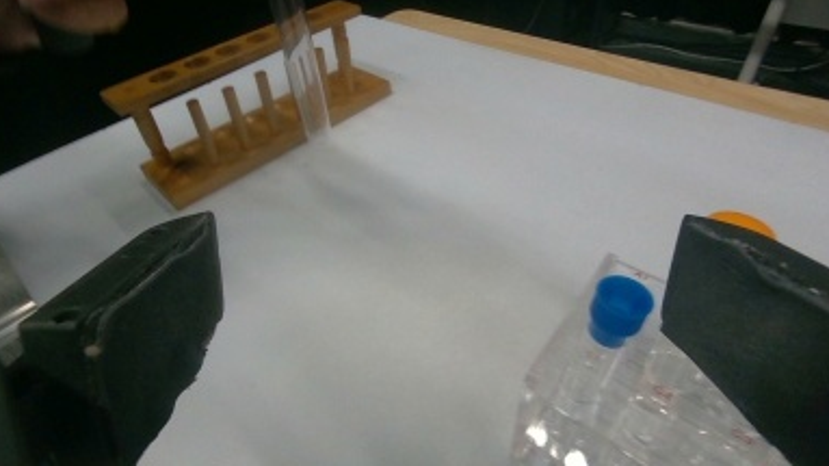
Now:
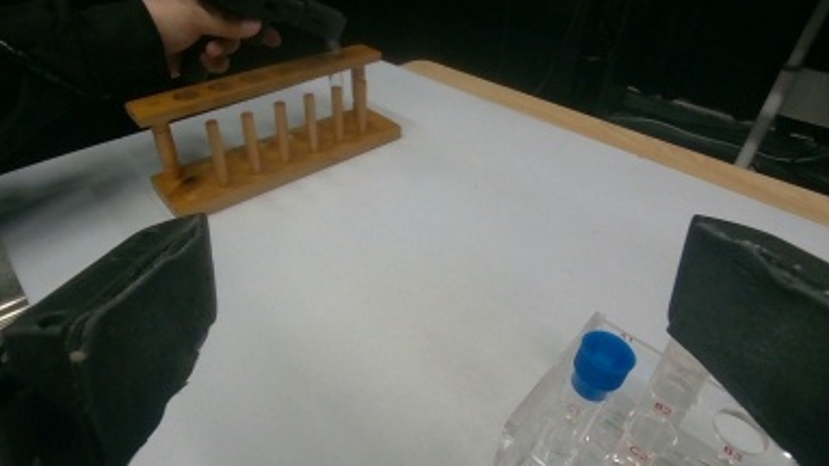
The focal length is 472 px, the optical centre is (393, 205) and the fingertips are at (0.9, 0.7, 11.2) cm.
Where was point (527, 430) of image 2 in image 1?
[547, 381]
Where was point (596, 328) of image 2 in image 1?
[610, 272]
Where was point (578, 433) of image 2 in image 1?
[599, 379]
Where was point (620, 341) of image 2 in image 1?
[635, 284]
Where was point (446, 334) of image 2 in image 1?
[458, 290]
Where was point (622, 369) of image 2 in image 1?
[640, 314]
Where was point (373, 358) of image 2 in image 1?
[386, 322]
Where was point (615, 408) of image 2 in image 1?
[636, 347]
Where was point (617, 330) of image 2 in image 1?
[632, 270]
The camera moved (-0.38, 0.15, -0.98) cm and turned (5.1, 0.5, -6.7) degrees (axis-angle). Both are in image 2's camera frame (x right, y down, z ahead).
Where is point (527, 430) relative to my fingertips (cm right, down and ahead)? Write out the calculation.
Same point in image 1: (547, 381)
Lens distortion: small
Without the rotation = (547, 381) rotated by (-5.1, -0.5, 6.7) degrees = (524, 447)
Parallax in y = 447 - 430 = 17 px
Pixels from centre = 447 - 205 = 242 px
Depth = (focal length * move down - pixels from centre * move ahead) / parallax = (472 * 0.15 - 242 * (-0.98)) / 17 = (70.8 - (-237.16)) / 17 = 307.96 / 17 = 18.1 cm
Right of the camera = (x - centre x) * depth / focal length = (527 - 393) * 18.1 / 472 = 5.1 cm
Down from the camera = (y - centre y) * depth / focal length = (430 - 205) * 18.1 / 472 = 8.6 cm
Offset = (right, down, depth) - fingertips = (5.1, 8.6, 18.1) - (0.9, 0.7, 11.2) = (4.2, 7.9, 6.9) cm
Between the fingers? no
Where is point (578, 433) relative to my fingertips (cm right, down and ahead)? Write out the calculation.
Same point in image 1: (599, 379)
Lens distortion: small
Without the rotation = (599, 379) rotated by (-5.1, -0.5, 6.7) degrees = (577, 452)
Parallax in y = 452 - 433 = 19 px
Pixels from centre = 452 - 205 = 247 px
Depth = (focal length * move down - pixels from centre * move ahead) / parallax = (472 * 0.15 - 247 * (-0.98)) / 19 = (70.8 - (-242.06)) / 19 = 312.86 / 19 = 16.5 cm
Right of the camera = (x - centre x) * depth / focal length = (578 - 393) * 16.5 / 472 = 6.5 cm
Down from the camera = (y - centre y) * depth / focal length = (433 - 205) * 16.5 / 472 = 8.0 cm
Offset = (right, down, depth) - fingertips = (6.5, 8.0, 16.5) - (0.9, 0.7, 11.2) = (5.6, 7.3, 5.3) cm
Between the fingers? no
